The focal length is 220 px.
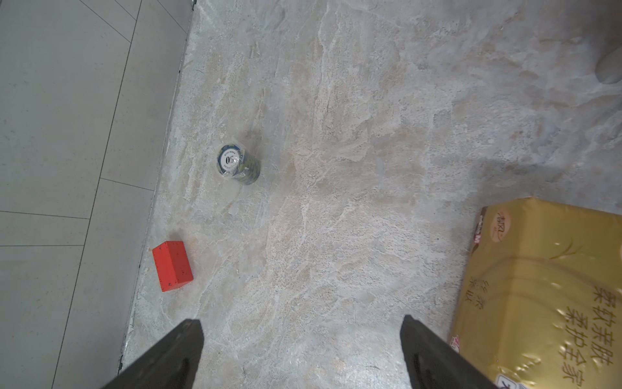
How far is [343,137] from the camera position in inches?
10.72

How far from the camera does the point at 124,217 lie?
13.78 inches

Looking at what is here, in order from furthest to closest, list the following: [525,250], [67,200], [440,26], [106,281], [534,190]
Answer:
[106,281] > [67,200] > [440,26] > [534,190] > [525,250]

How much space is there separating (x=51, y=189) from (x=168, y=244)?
0.519 ft

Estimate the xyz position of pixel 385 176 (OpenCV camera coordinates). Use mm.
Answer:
(96, -30, 253)

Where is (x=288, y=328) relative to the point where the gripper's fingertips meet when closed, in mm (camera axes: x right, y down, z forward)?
(-17, 90, 166)

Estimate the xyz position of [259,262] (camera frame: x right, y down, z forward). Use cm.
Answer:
(-5.7, 7.1, 28.3)

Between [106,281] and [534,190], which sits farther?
[106,281]

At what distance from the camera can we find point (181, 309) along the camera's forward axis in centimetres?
30.6

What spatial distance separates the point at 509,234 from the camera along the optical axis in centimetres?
16.9

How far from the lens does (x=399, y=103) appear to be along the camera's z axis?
258 millimetres

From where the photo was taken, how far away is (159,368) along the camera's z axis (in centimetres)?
6.6

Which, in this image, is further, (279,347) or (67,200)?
(67,200)

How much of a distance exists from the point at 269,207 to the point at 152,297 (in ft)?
0.728

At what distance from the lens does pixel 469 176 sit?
229 millimetres

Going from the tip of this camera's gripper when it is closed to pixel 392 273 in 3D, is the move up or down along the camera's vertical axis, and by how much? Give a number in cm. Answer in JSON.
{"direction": "down", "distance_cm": 2.1}

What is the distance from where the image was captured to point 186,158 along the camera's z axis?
1.116 feet

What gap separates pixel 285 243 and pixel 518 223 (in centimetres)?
21.9

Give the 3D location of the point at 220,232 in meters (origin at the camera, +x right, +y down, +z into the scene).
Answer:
(-0.116, 0.038, 0.305)

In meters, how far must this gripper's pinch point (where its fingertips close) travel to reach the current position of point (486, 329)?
0.164

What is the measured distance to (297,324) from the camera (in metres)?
0.259

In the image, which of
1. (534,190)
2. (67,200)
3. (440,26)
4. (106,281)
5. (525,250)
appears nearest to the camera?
(525,250)

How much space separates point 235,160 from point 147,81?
0.243m

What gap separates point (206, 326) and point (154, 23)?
0.451 meters

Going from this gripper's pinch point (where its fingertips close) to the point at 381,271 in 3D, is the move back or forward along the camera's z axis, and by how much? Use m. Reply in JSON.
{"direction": "forward", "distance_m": 0.145}

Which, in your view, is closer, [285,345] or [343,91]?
[285,345]

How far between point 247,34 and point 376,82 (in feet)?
0.709
